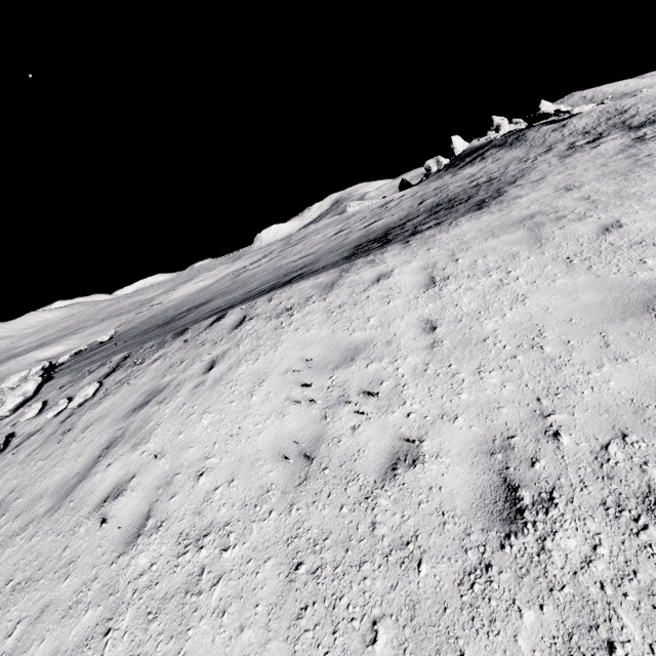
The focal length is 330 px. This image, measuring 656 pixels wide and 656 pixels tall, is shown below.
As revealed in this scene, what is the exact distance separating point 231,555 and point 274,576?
0.59 meters

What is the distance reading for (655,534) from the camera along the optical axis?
2346 mm

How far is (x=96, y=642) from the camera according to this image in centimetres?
311

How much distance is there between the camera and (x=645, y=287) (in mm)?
4344

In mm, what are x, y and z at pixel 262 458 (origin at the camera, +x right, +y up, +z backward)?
(-834, -1675, -4203)

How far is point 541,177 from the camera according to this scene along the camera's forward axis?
11.3m

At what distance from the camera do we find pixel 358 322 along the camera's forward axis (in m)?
5.94

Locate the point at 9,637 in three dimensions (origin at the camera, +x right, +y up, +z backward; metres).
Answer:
(-3.47, -3.37, -3.57)

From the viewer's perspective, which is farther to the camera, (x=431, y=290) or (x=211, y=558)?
(x=431, y=290)

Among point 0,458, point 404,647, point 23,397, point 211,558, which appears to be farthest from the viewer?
point 23,397

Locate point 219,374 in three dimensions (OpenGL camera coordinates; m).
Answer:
(-1.97, -0.85, -5.96)

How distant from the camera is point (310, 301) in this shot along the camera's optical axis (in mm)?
7070

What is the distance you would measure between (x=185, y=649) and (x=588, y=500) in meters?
3.61

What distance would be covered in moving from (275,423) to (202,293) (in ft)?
54.4

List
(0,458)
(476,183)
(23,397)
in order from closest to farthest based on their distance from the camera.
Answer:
1. (0,458)
2. (23,397)
3. (476,183)

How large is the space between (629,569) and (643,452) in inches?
39.8

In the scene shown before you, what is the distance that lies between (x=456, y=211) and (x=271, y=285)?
6870 mm

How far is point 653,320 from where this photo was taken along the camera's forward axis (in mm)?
3857

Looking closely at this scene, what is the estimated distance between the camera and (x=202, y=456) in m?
4.53

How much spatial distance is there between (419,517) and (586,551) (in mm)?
1221

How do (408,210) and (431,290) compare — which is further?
(408,210)

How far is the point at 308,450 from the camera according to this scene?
410 centimetres

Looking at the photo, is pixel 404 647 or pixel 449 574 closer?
pixel 404 647
